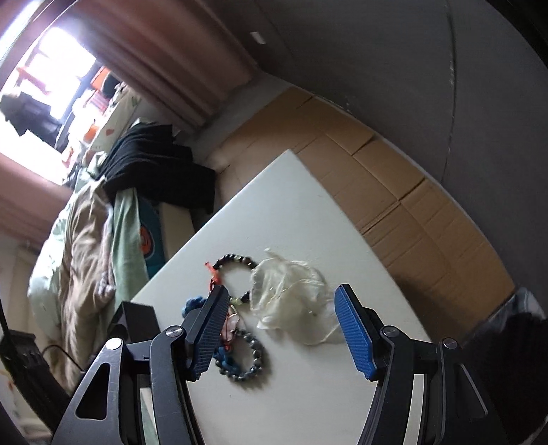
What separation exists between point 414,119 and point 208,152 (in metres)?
1.133

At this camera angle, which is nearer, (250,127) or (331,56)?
(331,56)

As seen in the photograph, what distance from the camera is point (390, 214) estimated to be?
58.2 cm

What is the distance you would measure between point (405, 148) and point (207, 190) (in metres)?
0.876

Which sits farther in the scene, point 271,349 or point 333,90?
point 333,90

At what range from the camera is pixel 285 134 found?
95.2 cm

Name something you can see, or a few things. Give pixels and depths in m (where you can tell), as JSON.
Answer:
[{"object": "pouch", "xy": [294, 298], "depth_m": 0.174}, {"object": "bracelets", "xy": [237, 348]}]

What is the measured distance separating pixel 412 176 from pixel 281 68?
93.8cm

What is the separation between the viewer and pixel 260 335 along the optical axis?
193mm

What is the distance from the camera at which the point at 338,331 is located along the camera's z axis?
0.515ft

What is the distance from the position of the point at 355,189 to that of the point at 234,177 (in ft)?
1.921

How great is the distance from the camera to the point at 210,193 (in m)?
1.038

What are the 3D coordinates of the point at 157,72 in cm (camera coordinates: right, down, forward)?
(-73.0, -94.4, 97.2)

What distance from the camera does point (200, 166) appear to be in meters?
1.032

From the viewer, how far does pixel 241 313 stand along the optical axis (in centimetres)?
21.4

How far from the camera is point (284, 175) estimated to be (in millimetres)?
246

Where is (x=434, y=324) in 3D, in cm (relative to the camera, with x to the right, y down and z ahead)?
(41.6, 26.0, 40.6)

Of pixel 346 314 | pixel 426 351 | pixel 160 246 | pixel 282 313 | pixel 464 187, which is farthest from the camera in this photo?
pixel 160 246
